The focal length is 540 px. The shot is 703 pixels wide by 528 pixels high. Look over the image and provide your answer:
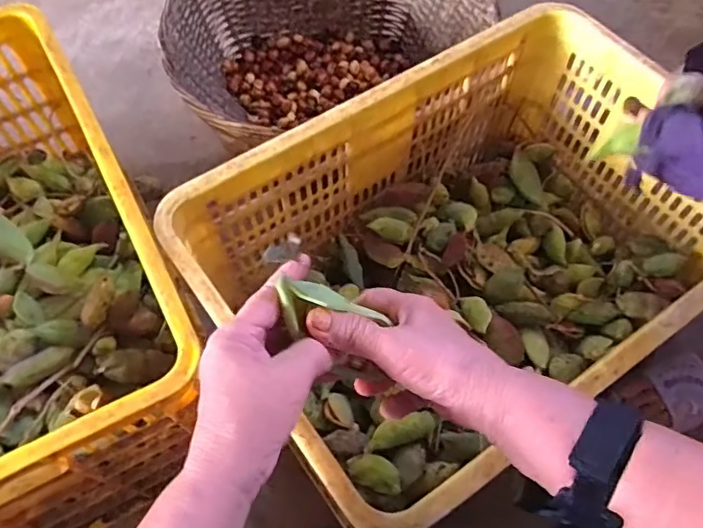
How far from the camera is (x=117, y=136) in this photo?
3.370 feet

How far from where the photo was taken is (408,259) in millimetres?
751

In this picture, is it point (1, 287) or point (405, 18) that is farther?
point (405, 18)

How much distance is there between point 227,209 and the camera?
629 millimetres

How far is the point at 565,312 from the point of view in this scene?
72.4 cm

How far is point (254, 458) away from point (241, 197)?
395 mm

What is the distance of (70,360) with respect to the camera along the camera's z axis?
0.63m

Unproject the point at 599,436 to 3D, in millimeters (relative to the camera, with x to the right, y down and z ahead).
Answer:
(134, 93, 285)

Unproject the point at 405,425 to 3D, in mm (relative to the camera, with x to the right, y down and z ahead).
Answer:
(62, 188, 616)

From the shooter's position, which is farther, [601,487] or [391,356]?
[391,356]

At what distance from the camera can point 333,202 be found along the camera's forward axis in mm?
746

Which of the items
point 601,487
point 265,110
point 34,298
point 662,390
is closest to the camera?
point 601,487

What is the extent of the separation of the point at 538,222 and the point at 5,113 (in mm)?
794

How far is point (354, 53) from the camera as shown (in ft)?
3.50

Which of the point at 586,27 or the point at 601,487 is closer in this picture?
the point at 601,487

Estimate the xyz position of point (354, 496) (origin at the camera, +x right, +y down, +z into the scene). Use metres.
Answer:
(0.002, 0.187, 0.422)

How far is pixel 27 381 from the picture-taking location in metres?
0.60

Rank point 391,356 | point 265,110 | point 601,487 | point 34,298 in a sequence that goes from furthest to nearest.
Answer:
point 265,110 → point 34,298 → point 391,356 → point 601,487

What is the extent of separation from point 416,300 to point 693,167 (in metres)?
0.24

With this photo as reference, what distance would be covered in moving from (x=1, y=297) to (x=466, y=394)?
0.59m

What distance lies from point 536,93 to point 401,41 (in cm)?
36.9

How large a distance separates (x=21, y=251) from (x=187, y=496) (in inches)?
21.17

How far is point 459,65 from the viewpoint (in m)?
0.70
